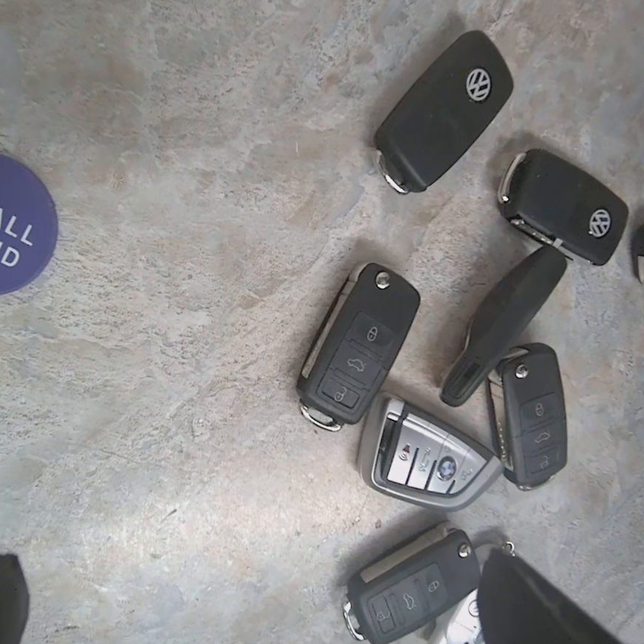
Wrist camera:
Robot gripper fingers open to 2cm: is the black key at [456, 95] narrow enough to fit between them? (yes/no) no
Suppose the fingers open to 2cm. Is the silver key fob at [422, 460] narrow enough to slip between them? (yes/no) no
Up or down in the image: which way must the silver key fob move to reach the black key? up
